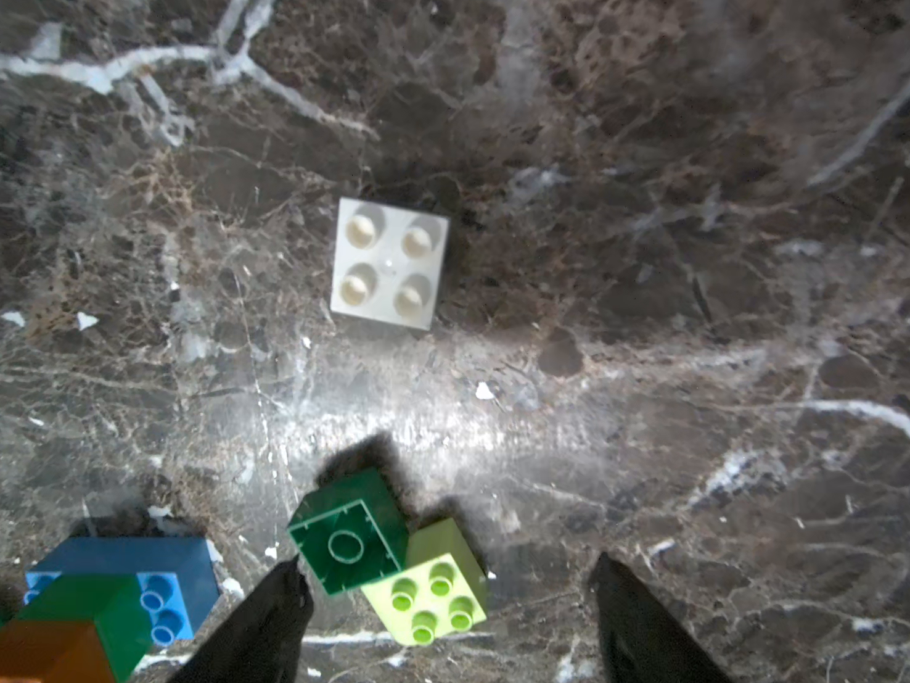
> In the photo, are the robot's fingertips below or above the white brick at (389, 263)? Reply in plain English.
In the photo, the robot's fingertips are below the white brick at (389, 263).
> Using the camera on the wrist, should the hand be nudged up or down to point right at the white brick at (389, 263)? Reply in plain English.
It's up.
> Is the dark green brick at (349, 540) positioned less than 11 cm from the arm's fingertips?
Yes.
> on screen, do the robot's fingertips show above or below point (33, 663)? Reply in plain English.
In the picture, the robot's fingertips are above point (33, 663).
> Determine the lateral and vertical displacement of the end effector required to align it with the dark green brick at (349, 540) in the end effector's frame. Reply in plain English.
You'd move 3.6 cm to the left and 4.3 cm down.
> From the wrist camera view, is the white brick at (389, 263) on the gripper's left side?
Yes.
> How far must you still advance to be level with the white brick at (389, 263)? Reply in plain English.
5.6 cm in the pointing direction.
